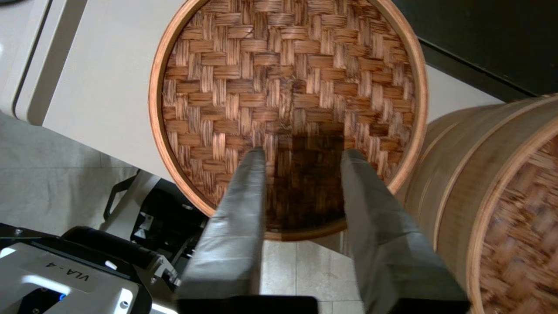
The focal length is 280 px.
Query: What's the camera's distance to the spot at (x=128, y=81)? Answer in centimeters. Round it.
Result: It's roughly 34 centimeters from the lens.
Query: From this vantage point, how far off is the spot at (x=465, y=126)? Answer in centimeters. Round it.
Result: 27 centimeters from the camera.
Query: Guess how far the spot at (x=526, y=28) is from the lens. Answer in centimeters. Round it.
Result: The depth is 32 centimeters.
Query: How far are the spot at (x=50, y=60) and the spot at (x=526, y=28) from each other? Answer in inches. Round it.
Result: About 22 inches.
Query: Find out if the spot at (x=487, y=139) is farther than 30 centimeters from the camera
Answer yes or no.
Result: No
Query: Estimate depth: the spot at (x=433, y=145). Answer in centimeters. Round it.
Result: Maybe 29 centimeters.
